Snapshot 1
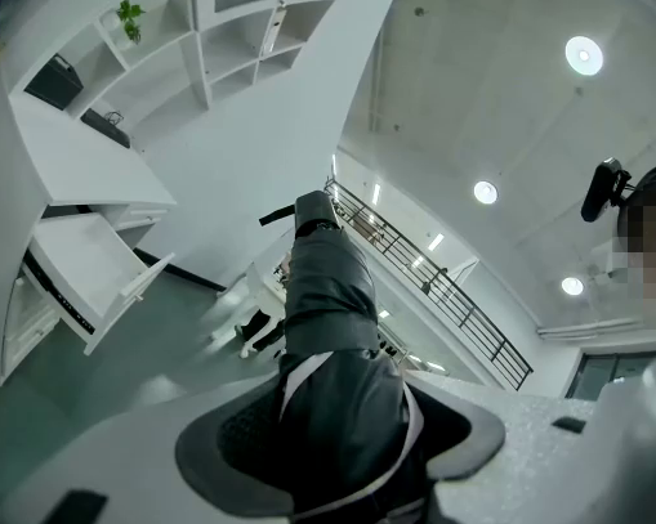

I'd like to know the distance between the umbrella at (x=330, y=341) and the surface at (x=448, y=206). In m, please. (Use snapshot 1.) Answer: ~5.80 m
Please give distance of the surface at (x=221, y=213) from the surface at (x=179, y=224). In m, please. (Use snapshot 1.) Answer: Best guess: 0.40 m.
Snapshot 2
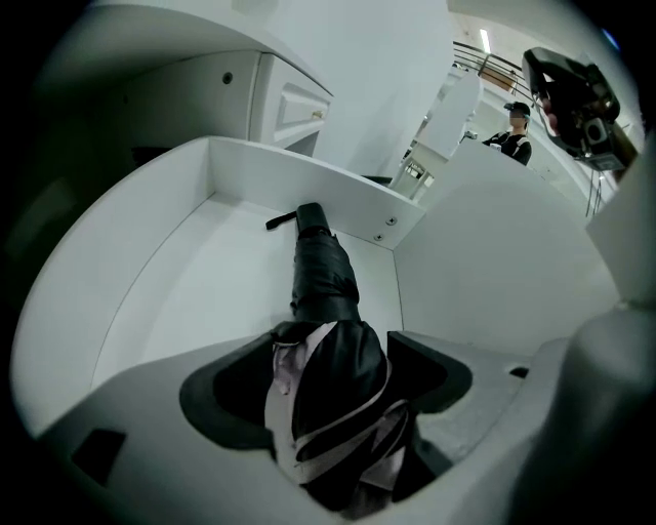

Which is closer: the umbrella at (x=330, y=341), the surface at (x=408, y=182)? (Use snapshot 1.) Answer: That's the umbrella at (x=330, y=341).
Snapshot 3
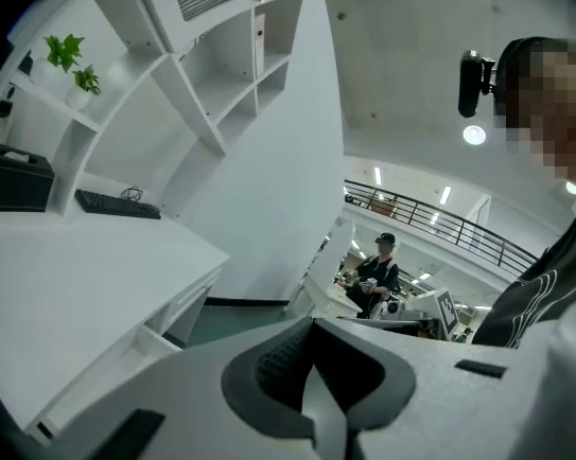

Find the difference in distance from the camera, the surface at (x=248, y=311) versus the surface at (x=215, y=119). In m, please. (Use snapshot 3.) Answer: Close to 1.17 m.
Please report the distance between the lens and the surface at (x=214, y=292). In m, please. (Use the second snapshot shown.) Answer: Its depth is about 0.12 m.
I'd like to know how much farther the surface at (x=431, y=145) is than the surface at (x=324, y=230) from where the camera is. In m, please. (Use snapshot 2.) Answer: That's about 0.90 m.
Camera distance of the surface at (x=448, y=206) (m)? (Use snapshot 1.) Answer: The surface at (x=448, y=206) sits about 4.67 m away.
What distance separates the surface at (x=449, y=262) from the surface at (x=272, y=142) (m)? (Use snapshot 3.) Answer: It comes to 4.03 m.
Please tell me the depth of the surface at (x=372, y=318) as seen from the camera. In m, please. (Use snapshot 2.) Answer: That's 0.16 m.
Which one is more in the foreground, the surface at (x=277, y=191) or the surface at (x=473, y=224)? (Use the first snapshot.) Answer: The surface at (x=277, y=191) is closer.
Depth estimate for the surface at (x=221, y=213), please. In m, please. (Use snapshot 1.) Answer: The depth is 1.77 m.
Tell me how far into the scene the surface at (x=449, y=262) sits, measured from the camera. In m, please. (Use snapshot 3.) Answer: Somewhere near 2.41 m.
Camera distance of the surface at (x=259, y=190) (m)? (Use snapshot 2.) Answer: Maybe 0.18 m.
